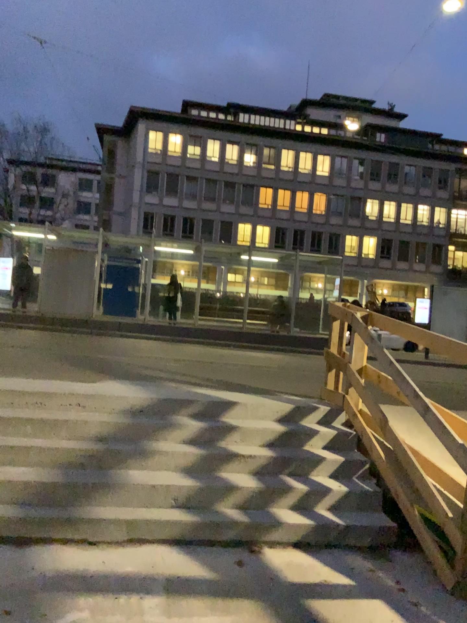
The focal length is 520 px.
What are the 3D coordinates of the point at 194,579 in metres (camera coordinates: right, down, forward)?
(-0.23, 1.68, 3.16)

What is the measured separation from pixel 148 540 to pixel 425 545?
188cm

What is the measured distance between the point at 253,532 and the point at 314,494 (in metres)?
0.68

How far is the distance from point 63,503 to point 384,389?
8.94 feet

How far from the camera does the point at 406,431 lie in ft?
13.6

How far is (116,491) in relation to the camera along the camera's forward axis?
12.6 ft

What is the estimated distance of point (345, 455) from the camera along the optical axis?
4562mm

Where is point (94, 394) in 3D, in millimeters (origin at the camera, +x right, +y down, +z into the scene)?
(-1268, 824, 4746)

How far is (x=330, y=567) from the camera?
11.2 feet

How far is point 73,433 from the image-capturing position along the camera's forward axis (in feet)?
14.1

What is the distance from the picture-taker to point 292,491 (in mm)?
4133

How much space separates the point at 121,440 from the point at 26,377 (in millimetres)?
1298

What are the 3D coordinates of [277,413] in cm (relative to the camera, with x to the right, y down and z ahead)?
(43, 104, 491)

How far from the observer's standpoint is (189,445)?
439 centimetres

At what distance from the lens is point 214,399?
4953 mm

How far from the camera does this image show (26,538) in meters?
3.43
